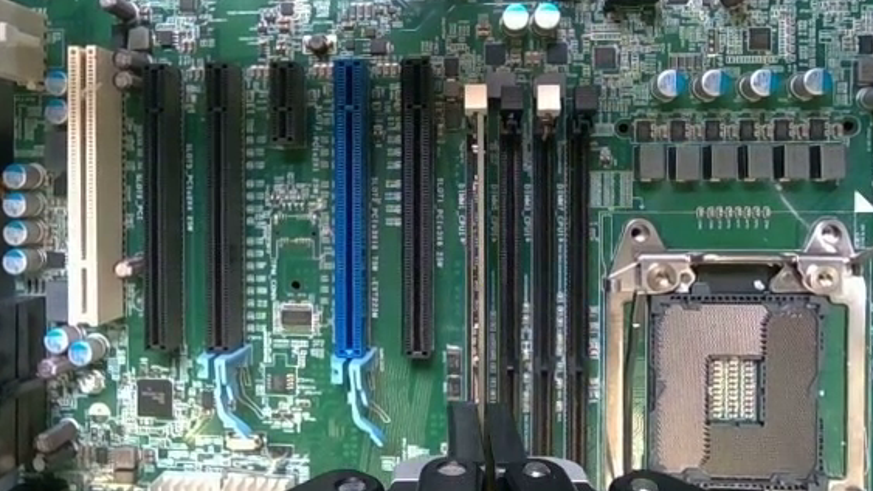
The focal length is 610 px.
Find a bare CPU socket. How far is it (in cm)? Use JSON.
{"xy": [735, 375], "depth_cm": 18.3}
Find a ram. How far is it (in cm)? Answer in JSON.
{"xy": [478, 234], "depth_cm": 18.6}
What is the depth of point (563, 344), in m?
0.19
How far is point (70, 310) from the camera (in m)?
0.18
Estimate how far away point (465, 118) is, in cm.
17.5
